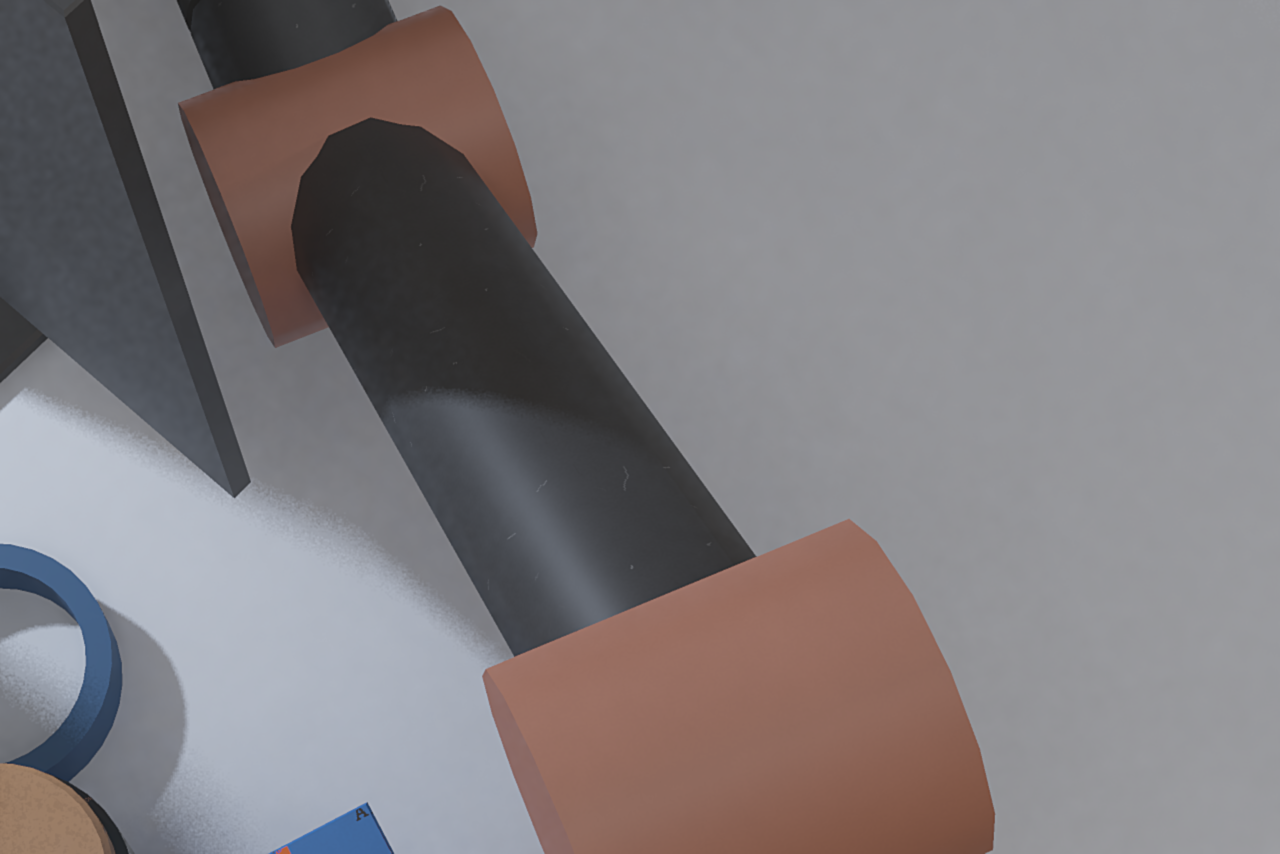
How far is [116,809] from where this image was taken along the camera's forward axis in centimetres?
101.8

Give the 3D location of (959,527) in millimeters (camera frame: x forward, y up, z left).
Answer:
(1062, -38, -121)

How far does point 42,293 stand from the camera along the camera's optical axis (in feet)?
2.989

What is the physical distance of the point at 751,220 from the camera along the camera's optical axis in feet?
3.645

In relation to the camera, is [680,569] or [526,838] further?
[526,838]

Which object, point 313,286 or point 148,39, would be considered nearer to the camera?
point 313,286

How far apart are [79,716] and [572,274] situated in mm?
258

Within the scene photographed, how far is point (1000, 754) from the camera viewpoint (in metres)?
1.028

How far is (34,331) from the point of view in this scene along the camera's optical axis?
3.541 ft

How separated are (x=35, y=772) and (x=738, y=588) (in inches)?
12.90

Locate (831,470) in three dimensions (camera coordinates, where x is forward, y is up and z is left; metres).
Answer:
(1.070, -0.017, -0.073)

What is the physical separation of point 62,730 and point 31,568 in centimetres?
6.4

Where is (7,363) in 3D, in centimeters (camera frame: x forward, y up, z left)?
(107.6, 2.4, 24.3)

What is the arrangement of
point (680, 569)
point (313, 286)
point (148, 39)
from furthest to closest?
1. point (148, 39)
2. point (313, 286)
3. point (680, 569)

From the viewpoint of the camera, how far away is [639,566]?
65.7cm

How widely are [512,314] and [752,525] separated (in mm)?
319

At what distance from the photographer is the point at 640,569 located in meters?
0.656

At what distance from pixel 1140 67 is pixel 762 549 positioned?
10.27 inches

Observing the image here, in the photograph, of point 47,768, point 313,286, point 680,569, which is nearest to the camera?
point 680,569

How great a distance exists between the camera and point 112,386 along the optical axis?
3.098ft

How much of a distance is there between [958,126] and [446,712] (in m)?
0.316

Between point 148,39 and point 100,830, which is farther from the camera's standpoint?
point 148,39

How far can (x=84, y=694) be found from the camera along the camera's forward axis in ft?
3.312
